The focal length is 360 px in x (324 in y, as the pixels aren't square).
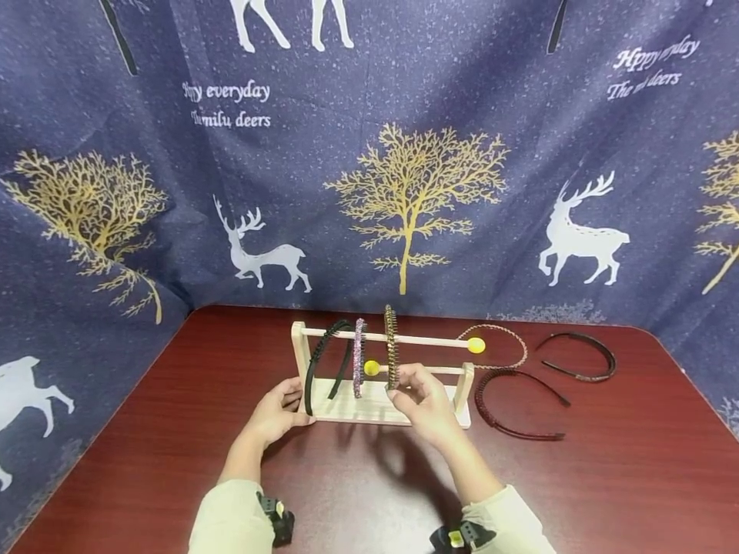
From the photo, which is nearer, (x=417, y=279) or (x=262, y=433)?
(x=262, y=433)

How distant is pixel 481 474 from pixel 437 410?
0.288 ft

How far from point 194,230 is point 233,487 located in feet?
1.614

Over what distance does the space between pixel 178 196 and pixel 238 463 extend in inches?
19.68

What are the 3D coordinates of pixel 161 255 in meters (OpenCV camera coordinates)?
(-0.399, -0.045, 0.701)

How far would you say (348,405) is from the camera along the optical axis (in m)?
0.597

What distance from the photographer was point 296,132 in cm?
52.2

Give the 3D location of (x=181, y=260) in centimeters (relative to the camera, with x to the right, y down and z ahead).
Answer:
(-37.2, -3.7, 72.4)

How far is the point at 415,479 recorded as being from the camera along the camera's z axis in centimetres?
50.6

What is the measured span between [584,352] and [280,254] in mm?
625

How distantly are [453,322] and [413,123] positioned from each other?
48.0cm

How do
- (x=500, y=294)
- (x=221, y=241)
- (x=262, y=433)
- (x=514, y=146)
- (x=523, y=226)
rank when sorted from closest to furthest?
(x=262, y=433), (x=514, y=146), (x=523, y=226), (x=221, y=241), (x=500, y=294)

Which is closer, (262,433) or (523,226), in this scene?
(262,433)

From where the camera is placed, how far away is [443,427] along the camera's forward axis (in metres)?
0.430

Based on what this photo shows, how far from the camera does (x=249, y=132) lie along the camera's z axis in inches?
20.68

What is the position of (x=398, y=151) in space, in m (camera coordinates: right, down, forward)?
(0.043, -0.203, 0.526)

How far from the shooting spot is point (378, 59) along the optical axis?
466 millimetres

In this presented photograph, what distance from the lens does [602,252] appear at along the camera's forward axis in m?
0.666

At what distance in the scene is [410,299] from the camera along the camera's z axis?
0.757 meters

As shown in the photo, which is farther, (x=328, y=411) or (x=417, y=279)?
(x=417, y=279)

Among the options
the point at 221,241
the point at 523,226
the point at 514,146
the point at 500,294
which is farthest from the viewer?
the point at 500,294

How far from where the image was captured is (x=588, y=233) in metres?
0.649

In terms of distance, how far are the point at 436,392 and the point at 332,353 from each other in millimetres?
279
